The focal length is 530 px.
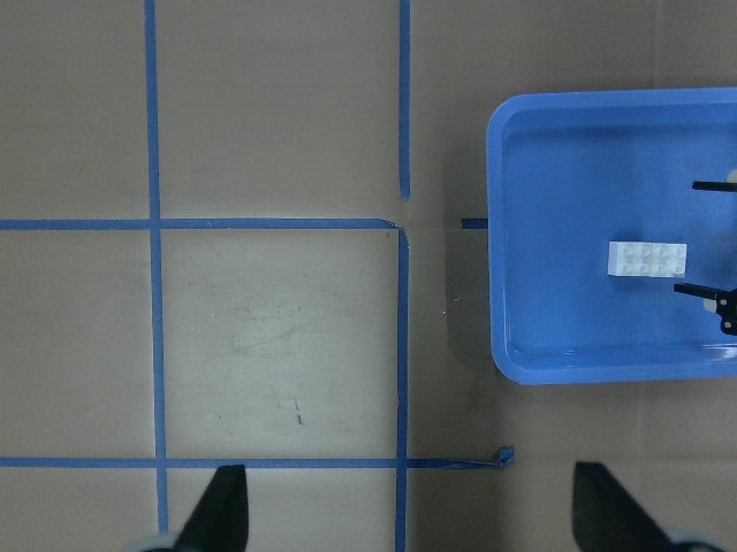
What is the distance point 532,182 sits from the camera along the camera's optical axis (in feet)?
1.691

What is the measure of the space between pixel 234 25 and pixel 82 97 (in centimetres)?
16.2

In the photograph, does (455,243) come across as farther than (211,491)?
Yes

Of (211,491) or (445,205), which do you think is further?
(445,205)

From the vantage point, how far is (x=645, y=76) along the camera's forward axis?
510 millimetres

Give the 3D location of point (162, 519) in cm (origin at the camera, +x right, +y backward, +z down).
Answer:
(-21.2, -54.3, 24.6)

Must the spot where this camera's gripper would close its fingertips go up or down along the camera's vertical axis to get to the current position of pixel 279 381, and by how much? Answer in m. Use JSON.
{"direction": "down", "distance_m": 0.045}

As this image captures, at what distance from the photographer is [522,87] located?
0.512m

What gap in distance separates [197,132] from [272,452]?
324 millimetres

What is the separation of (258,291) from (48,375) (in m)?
0.227

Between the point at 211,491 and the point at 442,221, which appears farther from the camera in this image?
the point at 442,221

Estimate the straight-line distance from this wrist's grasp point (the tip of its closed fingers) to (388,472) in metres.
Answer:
0.403

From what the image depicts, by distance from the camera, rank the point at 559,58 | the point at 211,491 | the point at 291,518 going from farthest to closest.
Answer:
the point at 291,518 > the point at 559,58 > the point at 211,491

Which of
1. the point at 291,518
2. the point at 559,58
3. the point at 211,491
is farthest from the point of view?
the point at 291,518

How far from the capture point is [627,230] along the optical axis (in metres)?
0.519

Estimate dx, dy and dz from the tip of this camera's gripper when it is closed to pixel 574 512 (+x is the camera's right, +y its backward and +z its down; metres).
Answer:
(0.043, 0.014, 0.007)

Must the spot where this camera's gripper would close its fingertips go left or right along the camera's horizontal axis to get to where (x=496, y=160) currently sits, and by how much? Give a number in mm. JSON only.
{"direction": "right", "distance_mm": 101}

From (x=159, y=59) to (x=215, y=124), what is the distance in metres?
0.081

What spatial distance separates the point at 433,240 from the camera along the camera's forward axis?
0.522m

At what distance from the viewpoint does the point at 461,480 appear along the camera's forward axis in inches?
21.25

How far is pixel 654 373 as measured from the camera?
19.69 inches

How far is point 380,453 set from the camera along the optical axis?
0.538m

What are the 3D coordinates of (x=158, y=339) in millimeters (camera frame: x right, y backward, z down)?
(-211, -529, 61)

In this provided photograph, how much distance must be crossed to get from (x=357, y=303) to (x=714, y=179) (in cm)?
36.7

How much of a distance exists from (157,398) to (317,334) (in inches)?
6.81

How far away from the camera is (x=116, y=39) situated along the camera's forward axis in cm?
50.9

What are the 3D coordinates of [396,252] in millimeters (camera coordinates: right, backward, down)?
(25, -523, -25)
